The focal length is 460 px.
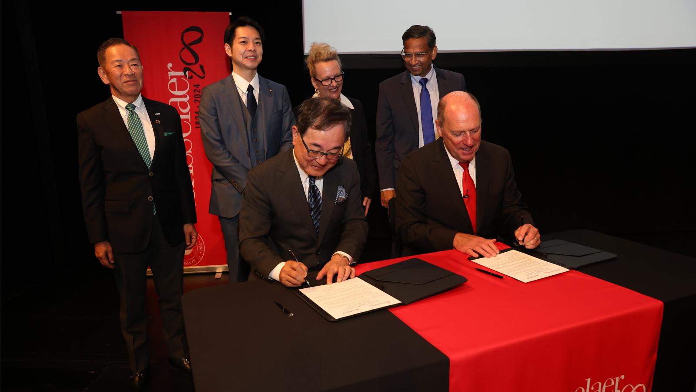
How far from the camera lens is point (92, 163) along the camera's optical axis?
231cm

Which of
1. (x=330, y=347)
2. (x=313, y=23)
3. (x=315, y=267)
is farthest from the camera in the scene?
(x=313, y=23)

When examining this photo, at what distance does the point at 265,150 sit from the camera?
9.27 feet

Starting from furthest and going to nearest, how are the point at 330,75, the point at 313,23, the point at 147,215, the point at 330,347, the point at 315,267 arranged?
the point at 313,23, the point at 330,75, the point at 147,215, the point at 315,267, the point at 330,347

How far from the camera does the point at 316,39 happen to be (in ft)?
13.9

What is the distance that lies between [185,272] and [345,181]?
2745mm

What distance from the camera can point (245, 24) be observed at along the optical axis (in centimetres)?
277

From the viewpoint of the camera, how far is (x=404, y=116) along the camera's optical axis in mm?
3301

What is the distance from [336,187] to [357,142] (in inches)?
50.8

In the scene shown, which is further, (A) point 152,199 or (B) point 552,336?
(A) point 152,199

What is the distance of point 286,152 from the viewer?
204cm

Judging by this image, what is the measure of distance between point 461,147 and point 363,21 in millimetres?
2436

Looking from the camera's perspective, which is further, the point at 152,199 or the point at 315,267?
the point at 152,199

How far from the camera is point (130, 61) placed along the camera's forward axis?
7.72 ft

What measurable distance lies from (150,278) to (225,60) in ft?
6.86

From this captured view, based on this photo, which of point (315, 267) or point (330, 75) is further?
point (330, 75)

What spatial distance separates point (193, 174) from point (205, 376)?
123 inches

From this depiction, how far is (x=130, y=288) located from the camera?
247 cm

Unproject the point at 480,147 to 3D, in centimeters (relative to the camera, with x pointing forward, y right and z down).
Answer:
(243, 71, -26)

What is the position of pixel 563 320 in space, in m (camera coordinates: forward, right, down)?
(1.38, 0.65, 0.38)

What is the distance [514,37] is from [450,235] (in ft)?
9.84

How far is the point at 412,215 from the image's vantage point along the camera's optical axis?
2.39 m

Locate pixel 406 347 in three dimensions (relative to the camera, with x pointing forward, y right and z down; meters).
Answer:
(1.23, 0.16, 0.41)
